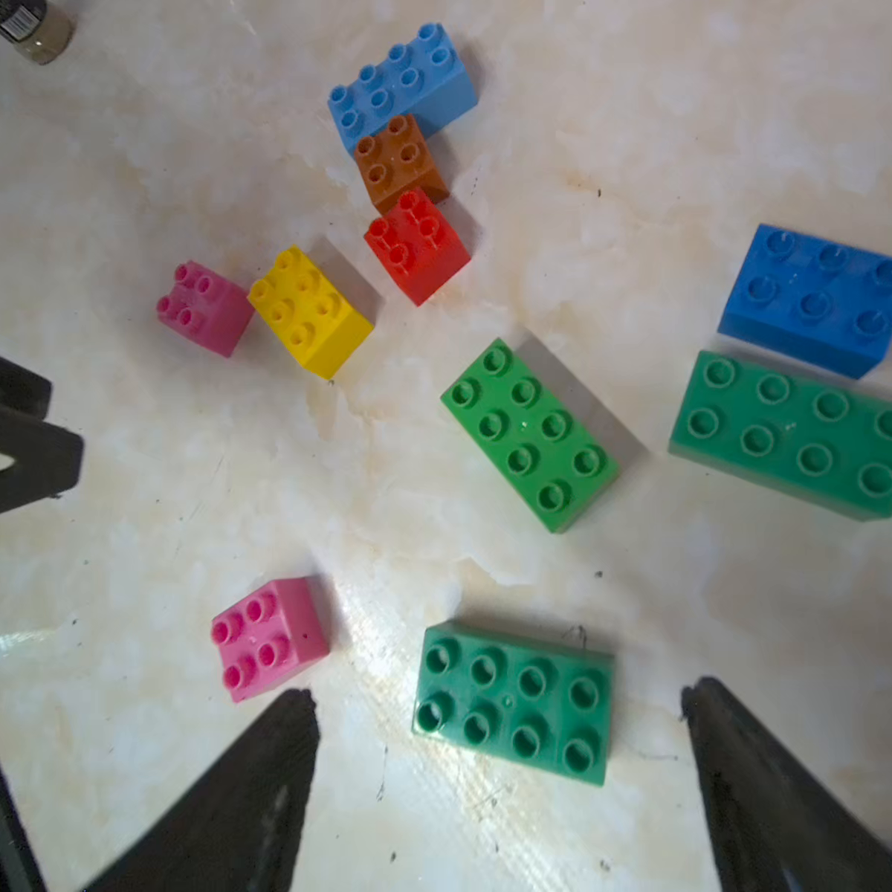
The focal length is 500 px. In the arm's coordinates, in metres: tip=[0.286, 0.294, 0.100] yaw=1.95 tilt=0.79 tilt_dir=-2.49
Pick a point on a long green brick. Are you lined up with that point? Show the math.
Long green brick: pixel (516, 698)
Spot straight below the gripper: (564, 670)
Gap right in the image: about -0.015 m
Gap up in the image: about -0.009 m
Image right, in the arm's axes = (cos(yaw), sin(yaw)) = (cos(1.95), sin(1.95)) = (-0.370, 0.929)
Image up, in the arm's axes = (-sin(yaw), cos(yaw)) = (-0.929, -0.370)
Move = gap right * image right + gap up * image up = -0.015 * (-0.370, 0.929) + (-0.009) * (-0.929, -0.370) = (0.014, -0.011) m
Target = tip + move = (0.286, 0.294) + (0.014, -0.011) = (0.300, 0.283) m
Length of the move = sqrt(0.014^2 + (-0.011)^2) = 0.018 m
Lined up (within 0.02 m)? 0.018 < 0.02, so yes
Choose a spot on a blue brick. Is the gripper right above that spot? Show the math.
Blue brick: pixel (818, 295)
Spot straight below the gripper: (564, 670)
Gap right in the image: about 0.087 m
Gap up in the image: about 0.108 m
Image right, in the arm's axes = (cos(yaw), sin(yaw)) = (cos(1.95), sin(1.95)) = (-0.370, 0.929)
Image up, in the arm's axes = (-sin(yaw), cos(yaw)) = (-0.929, -0.370)
Move = gap right * image right + gap up * image up = 0.087 * (-0.370, 0.929) + 0.108 * (-0.929, -0.370) = (-0.133, 0.041) m
Target = tip + move = (0.286, 0.294) + (-0.133, 0.041) = (0.153, 0.335) m
Length of the move = sqrt((-0.133)^2 + 0.041^2) = 0.139 m
Lined up (within 0.02 m)? 0.139 >= 0.02, so no
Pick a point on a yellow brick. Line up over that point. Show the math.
Yellow brick: pixel (298, 302)
Spot straight below the gripper: (564, 670)
Gap right in the image: about -0.114 m
Gap up in the image: about 0.138 m
Image right, in the arm's axes = (cos(yaw), sin(yaw)) = (cos(1.95), sin(1.95)) = (-0.370, 0.929)
Image up, in the arm's axes = (-sin(yaw), cos(yaw)) = (-0.929, -0.370)
Move = gap right * image right + gap up * image up = -0.114 * (-0.370, 0.929) + 0.138 * (-0.929, -0.370) = (-0.086, -0.157) m
Target = tip + move = (0.286, 0.294) + (-0.086, -0.157) = (0.200, 0.137) m
Length of the move = sqrt((-0.086)^2 + (-0.157)^2) = 0.179 m
Lined up to begin with (within 0.02 m)? 0.179 >= 0.02, so no
